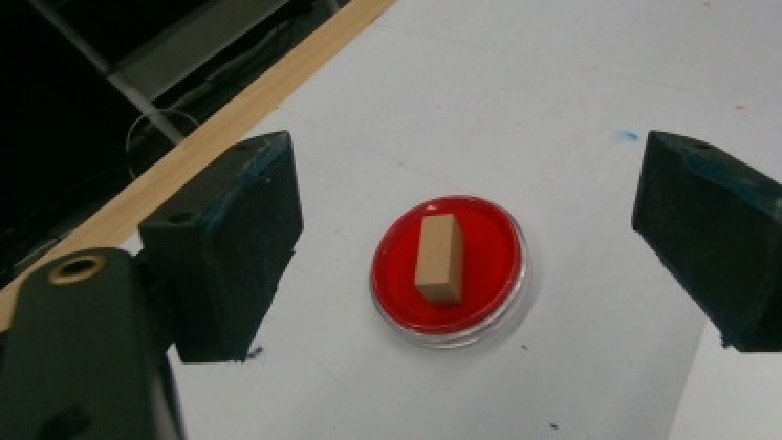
width (the red dish at pixel (x=489, y=260)): 7.6 cm
distance camera to the red dish at pixel (x=489, y=260): 21.6 cm
